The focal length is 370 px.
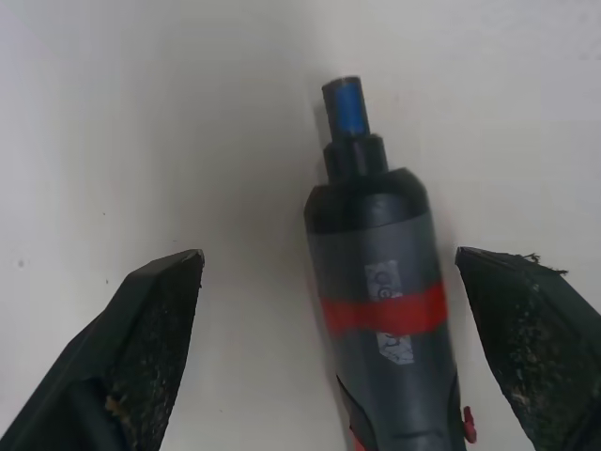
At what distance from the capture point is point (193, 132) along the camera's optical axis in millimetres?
111

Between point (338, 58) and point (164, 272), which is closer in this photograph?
point (164, 272)

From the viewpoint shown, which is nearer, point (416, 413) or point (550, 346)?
point (550, 346)

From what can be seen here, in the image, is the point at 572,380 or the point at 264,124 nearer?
the point at 572,380

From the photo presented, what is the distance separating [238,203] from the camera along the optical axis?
4.47 inches

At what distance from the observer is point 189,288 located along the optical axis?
3.59 inches

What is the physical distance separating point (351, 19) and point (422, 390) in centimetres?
10.1

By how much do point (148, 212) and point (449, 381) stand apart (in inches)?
3.94

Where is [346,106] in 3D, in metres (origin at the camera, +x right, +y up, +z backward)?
(0.011, 0.029, -0.091)

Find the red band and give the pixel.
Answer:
[385, 315]

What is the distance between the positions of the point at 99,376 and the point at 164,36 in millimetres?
94

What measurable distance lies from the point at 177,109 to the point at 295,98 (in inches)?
1.40

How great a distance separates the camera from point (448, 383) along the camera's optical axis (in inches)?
3.82

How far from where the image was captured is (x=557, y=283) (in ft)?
0.225

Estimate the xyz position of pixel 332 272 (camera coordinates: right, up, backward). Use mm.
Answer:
(8, -12, -95)

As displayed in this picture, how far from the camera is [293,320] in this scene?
0.376ft

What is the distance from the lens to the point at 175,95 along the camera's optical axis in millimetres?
110

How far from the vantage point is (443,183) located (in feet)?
0.356
